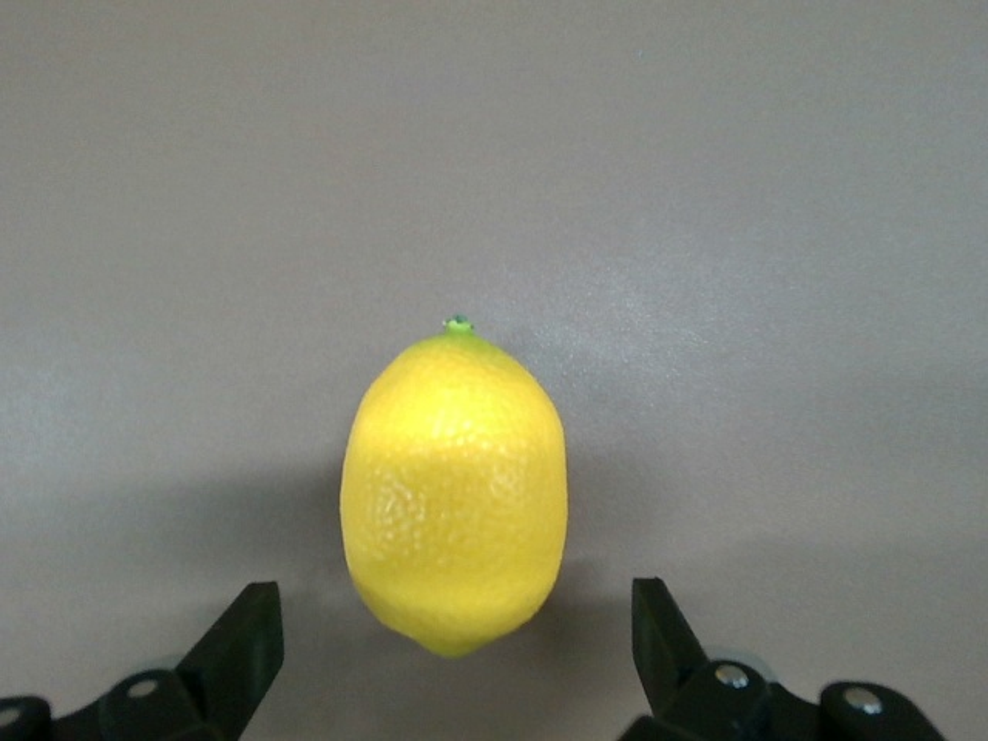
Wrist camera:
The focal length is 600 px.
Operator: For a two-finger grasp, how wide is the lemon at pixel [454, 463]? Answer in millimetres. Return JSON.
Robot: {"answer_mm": 58}
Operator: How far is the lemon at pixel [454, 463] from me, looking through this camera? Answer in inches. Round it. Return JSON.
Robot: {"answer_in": 6}
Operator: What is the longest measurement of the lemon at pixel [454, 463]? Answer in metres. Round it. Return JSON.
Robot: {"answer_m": 0.09}
